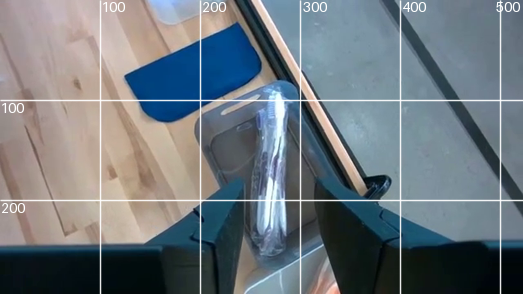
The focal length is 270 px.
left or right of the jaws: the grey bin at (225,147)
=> Left
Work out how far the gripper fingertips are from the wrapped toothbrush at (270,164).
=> ~23.0 centimetres
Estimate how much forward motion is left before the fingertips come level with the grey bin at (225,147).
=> ~26.5 centimetres
